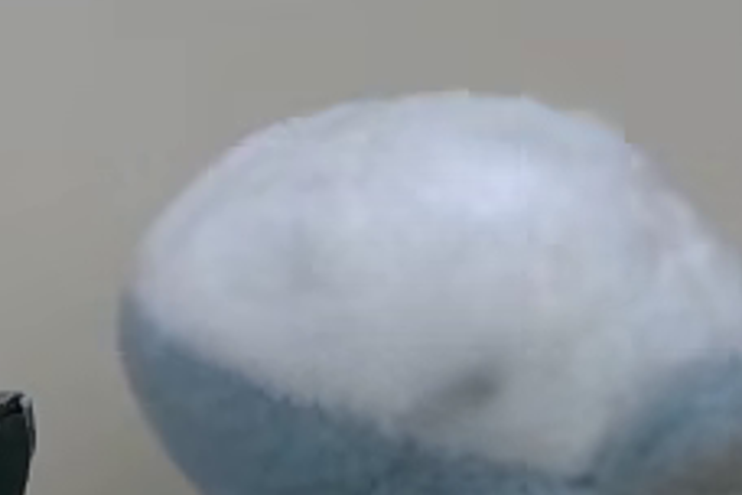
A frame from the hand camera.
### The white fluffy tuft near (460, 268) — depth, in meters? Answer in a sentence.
The white fluffy tuft near (460, 268) appears at a camera distance of 0.135 m.

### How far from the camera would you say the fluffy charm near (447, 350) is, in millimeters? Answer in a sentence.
The camera sees the fluffy charm near (447, 350) at a depth of 133 mm.

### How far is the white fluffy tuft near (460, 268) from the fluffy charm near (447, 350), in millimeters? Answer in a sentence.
The direct distance between the white fluffy tuft near (460, 268) and the fluffy charm near (447, 350) works out to 9 mm.

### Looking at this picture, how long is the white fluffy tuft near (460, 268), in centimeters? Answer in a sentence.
The real-world length of the white fluffy tuft near (460, 268) comes to approximately 6.5 cm.

